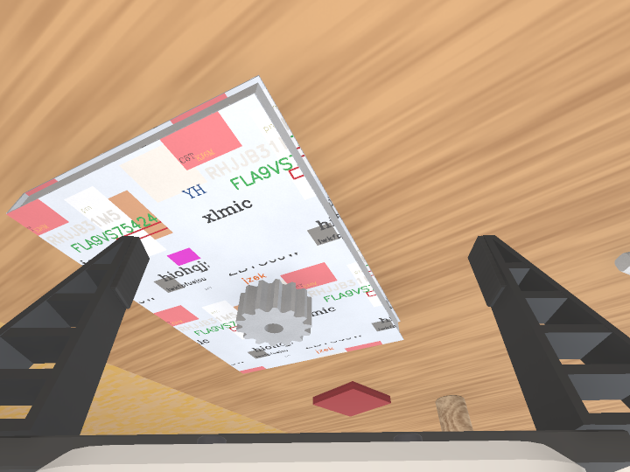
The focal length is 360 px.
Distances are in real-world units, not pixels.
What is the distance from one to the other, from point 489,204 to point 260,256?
12.1 cm

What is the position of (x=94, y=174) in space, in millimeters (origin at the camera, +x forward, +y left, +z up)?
(152, 93, 26)

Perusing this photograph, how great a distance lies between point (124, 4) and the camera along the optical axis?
12.1cm

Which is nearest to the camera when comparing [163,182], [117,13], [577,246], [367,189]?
[117,13]

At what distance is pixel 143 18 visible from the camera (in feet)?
0.406

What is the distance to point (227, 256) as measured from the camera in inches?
7.49

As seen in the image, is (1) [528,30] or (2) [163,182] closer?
(1) [528,30]

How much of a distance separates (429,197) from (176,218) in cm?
12.4

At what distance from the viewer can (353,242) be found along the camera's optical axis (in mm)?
205

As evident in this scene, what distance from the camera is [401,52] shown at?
132 mm

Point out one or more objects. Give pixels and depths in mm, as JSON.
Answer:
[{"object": "tile", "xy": [351, 399], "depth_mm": 363}, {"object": "gear", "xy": [274, 309], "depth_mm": 193}, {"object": "book", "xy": [220, 228], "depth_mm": 175}]

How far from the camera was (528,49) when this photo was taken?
0.131 metres

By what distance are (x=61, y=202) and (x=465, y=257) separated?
0.698 ft

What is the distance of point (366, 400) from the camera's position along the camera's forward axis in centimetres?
36.7

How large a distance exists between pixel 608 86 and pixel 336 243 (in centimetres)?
12.8

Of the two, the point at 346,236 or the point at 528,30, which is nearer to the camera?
the point at 528,30

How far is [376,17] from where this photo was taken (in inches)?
4.88

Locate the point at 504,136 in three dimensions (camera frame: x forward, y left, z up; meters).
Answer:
(0.157, -0.082, 0.043)
